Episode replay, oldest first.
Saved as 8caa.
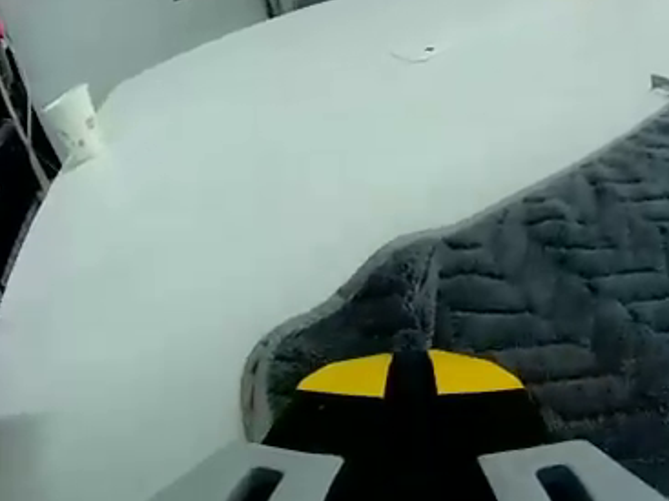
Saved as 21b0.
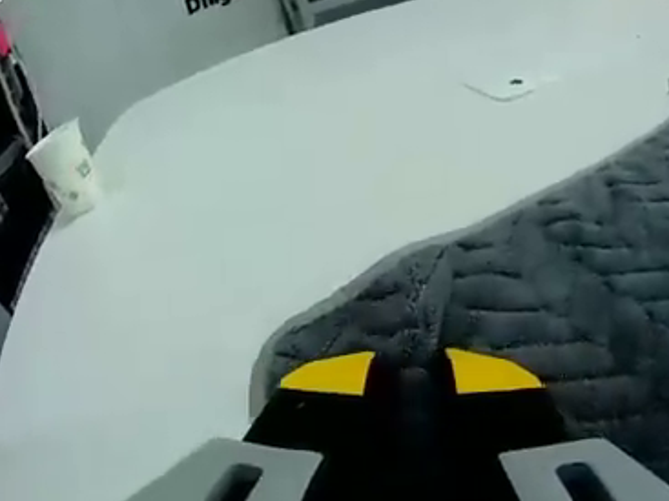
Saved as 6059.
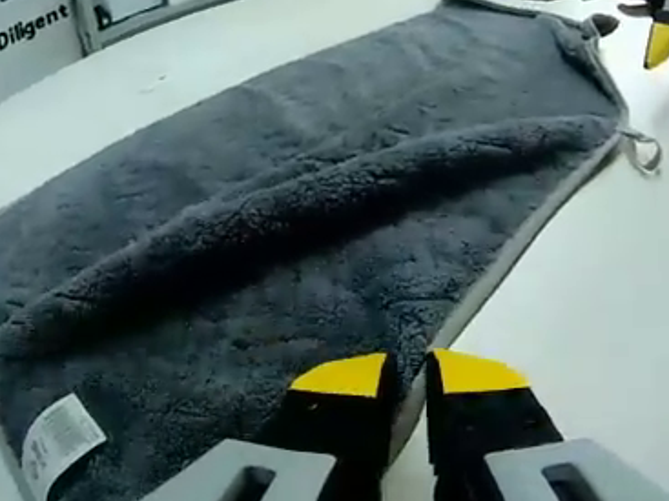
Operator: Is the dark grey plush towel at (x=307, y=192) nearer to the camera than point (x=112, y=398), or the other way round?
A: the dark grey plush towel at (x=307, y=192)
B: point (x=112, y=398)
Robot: B
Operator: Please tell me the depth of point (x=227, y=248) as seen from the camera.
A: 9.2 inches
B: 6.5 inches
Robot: B
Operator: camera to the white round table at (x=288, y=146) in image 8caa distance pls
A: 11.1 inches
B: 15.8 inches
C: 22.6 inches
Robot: A
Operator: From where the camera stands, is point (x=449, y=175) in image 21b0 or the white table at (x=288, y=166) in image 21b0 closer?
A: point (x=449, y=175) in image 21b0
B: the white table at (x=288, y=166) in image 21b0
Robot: A
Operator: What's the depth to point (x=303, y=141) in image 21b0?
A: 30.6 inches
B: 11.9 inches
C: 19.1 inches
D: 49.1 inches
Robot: B
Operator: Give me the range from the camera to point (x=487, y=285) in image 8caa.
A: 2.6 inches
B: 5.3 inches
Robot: B
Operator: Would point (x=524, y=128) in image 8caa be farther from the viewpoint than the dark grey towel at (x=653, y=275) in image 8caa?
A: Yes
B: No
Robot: A
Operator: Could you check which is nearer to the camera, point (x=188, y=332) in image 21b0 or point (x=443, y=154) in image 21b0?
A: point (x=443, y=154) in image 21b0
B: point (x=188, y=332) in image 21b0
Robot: B
